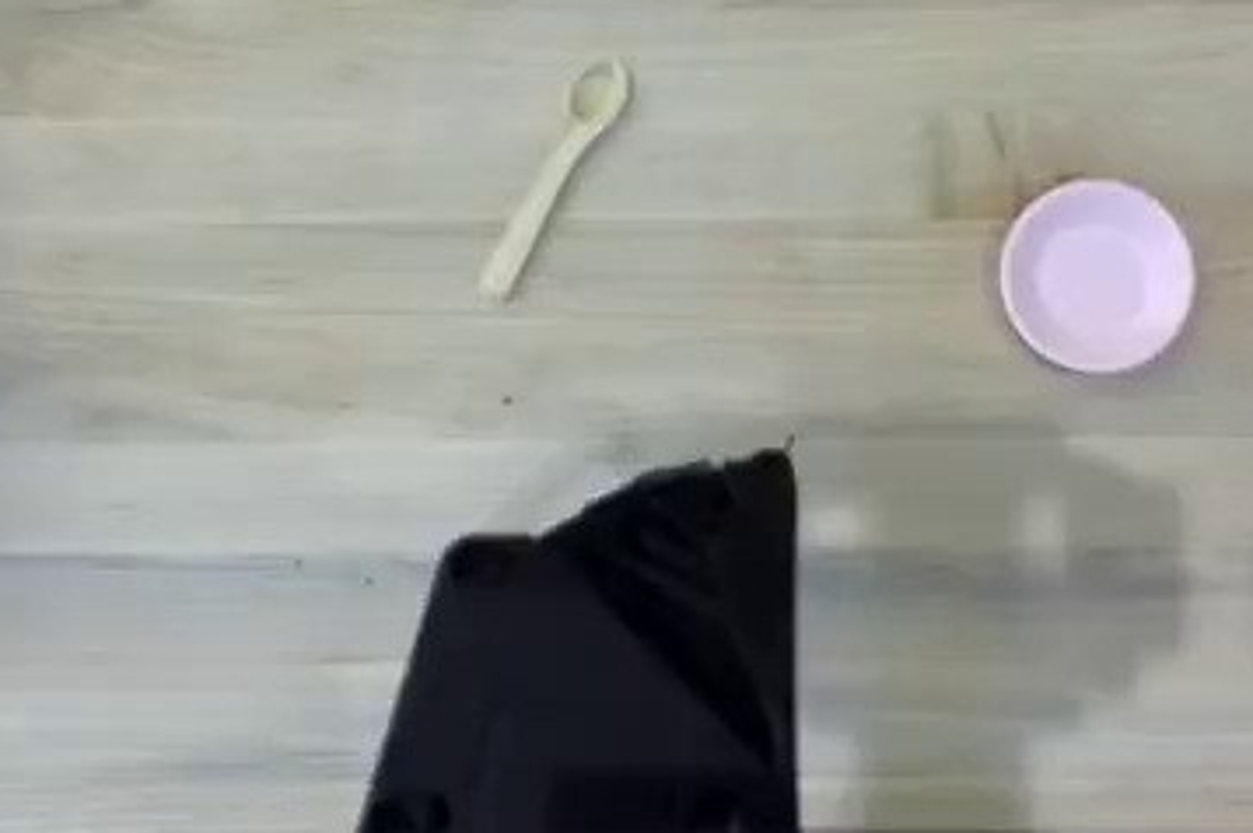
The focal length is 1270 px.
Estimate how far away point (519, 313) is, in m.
0.53
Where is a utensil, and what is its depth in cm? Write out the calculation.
Location: (603, 85)
Edges: (483, 284), (619, 64)
Size in the image = √((619 − 483)² + (284 − 64)²) = 259 px
Physical size ≈ 10.9 cm
Depth = focal length × physical size / size in the image = 1270 × 10.9 / 259 = 53.4 cm
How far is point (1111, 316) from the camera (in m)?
0.52
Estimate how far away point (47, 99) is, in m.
0.54
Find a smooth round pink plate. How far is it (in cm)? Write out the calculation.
Location: (1100, 267)
Edges: (1002, 276), (1195, 276)
Size in the image = 1195 − 1002 = 193 px
Physical size ≈ 7.8 cm
Depth = focal length × physical size / size in the image = 1270 × 7.8 / 193 = 51.3 cm
